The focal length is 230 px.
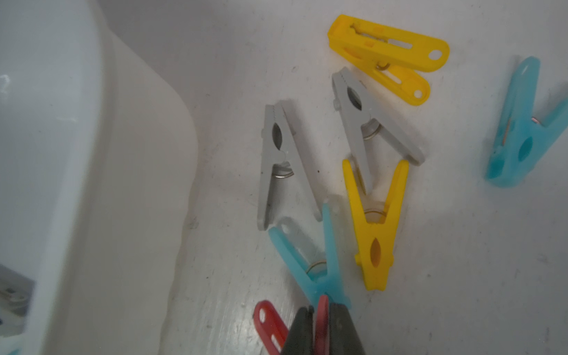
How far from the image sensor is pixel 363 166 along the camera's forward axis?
11.0 cm

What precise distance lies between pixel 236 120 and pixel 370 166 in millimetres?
74

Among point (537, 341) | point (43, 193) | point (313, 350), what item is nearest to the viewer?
point (313, 350)

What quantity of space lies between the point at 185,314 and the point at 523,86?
19.5cm

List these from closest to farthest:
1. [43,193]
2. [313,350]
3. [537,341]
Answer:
[313,350]
[537,341]
[43,193]

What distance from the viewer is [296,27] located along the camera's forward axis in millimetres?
129

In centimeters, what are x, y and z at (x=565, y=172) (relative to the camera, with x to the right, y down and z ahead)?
(14.0, -0.3, 10.7)

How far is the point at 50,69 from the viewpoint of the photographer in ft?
0.450

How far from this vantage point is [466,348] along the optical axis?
0.341 ft

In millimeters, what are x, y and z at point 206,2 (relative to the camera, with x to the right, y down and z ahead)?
(-44, -94, 136)

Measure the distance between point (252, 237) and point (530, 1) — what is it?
19.0cm

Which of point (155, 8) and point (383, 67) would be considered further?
point (155, 8)

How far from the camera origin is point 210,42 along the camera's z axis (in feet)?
0.439

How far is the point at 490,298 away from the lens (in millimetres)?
105

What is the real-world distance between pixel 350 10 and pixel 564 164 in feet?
0.431

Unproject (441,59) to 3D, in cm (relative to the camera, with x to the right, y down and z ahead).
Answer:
(7.0, -4.9, 9.9)

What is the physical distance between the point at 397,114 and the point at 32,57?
8.06 inches

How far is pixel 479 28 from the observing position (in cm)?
11.9

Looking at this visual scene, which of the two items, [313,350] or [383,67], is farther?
[383,67]

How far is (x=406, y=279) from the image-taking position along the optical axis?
0.110 metres

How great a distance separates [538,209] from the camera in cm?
10.6

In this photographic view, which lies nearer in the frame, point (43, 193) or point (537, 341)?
point (537, 341)
